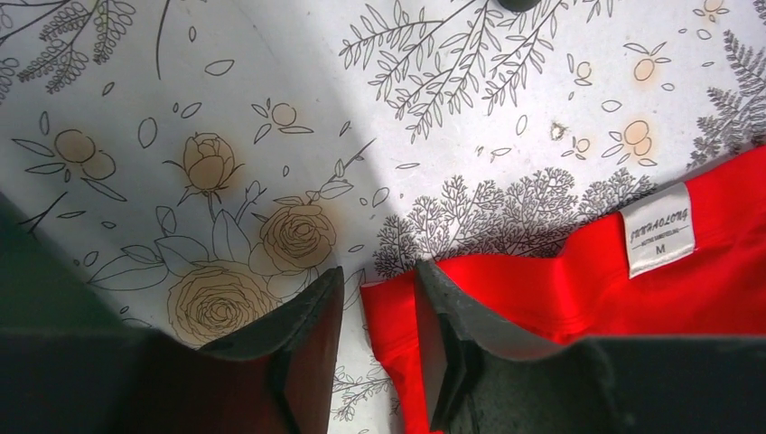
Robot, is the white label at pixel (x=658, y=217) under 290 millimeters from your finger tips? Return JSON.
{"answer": true}
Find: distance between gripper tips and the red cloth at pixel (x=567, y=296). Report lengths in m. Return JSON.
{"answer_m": 0.081}
